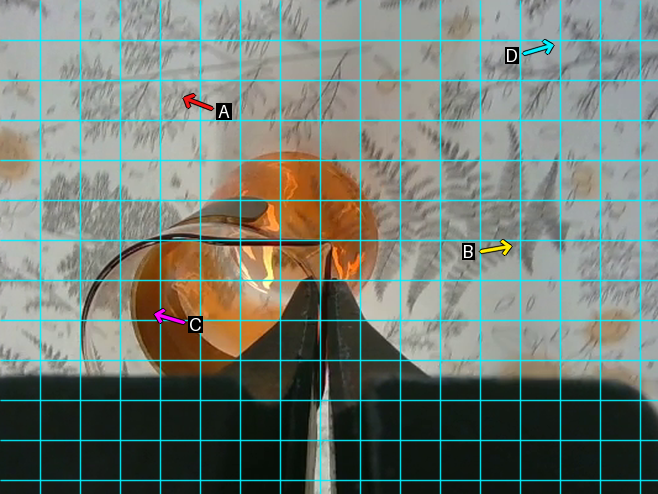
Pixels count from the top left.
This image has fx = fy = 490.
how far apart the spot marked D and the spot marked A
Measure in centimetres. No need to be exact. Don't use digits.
eighteen centimetres
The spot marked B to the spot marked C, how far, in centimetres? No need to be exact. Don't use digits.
eighteen centimetres
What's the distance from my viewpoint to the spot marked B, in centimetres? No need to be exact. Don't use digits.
twenty-five centimetres
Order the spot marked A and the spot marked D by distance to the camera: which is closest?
the spot marked D
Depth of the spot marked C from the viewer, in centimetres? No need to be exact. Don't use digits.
seventeen centimetres
